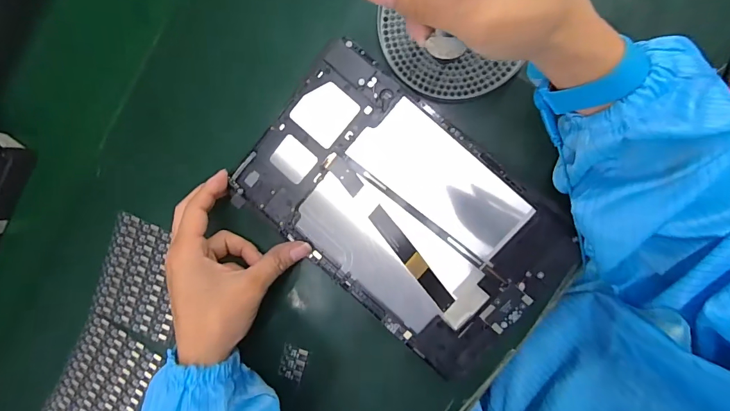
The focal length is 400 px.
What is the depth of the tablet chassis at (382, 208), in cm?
31.3
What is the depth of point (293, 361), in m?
0.349
